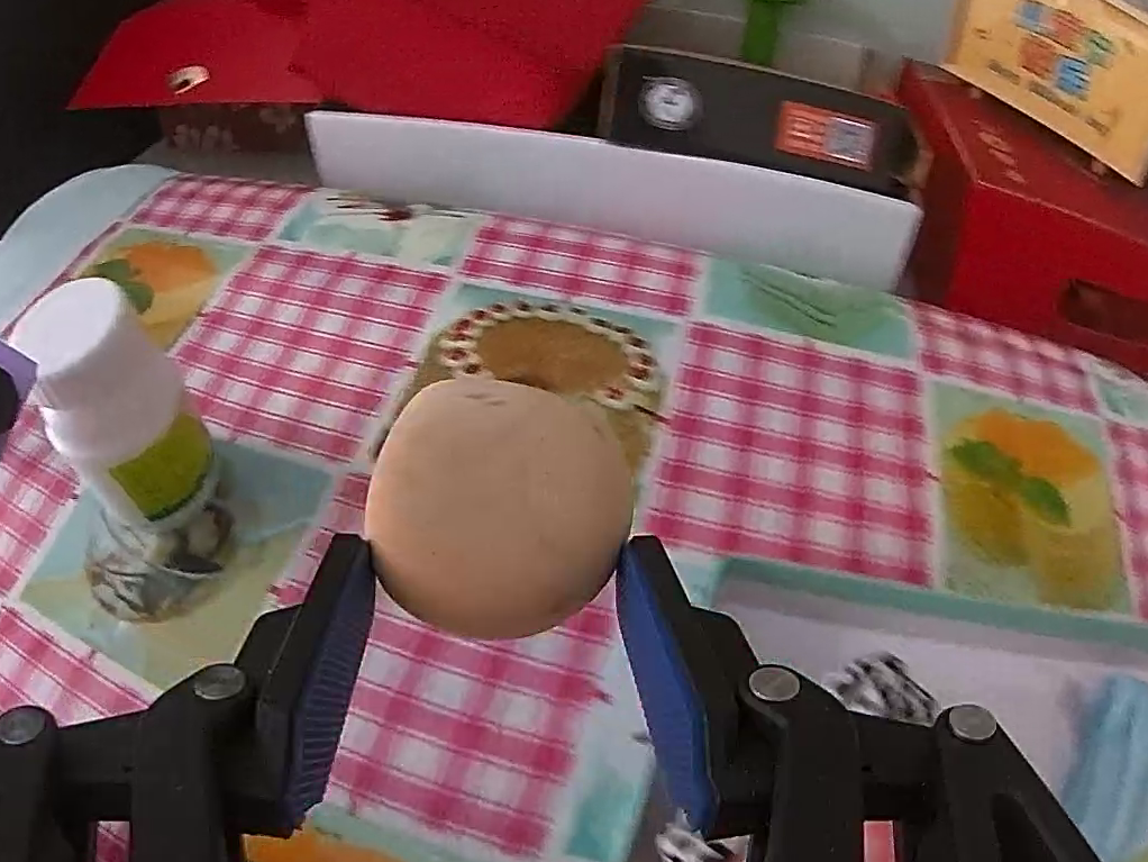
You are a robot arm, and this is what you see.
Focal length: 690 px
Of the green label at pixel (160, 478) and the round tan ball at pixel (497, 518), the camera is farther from the green label.
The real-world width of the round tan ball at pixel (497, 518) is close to 1.8 inches.
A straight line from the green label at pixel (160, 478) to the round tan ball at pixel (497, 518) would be 7.1 inches long.
